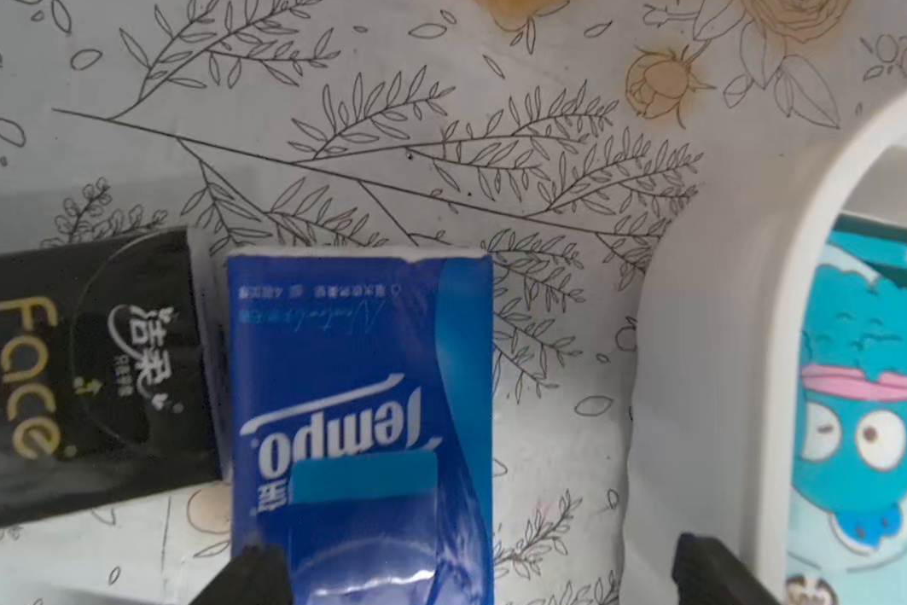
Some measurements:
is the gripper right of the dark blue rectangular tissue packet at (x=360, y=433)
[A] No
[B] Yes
[B]
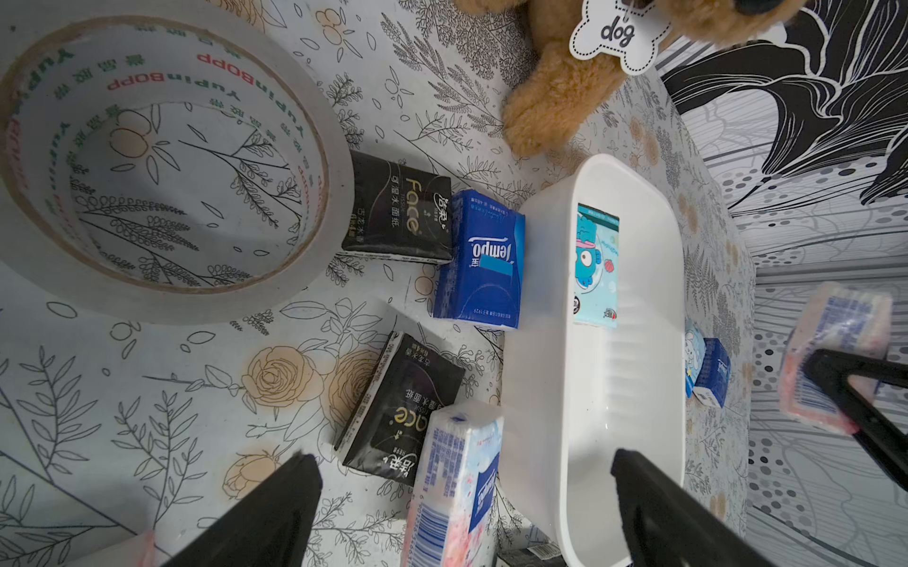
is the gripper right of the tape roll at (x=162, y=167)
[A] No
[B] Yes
[B]
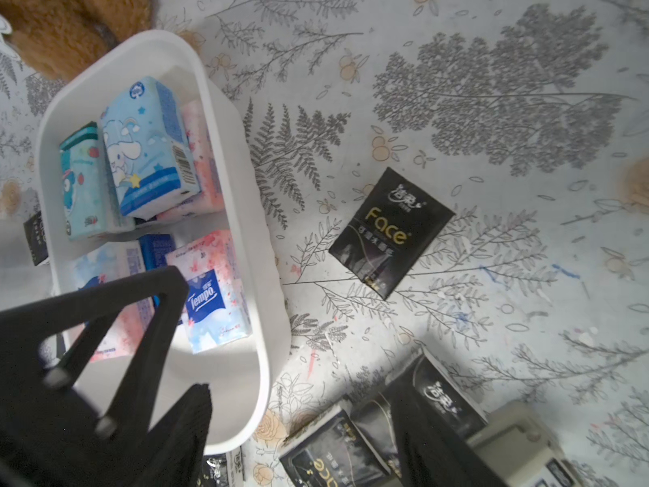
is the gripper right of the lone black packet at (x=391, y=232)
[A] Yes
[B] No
[B]
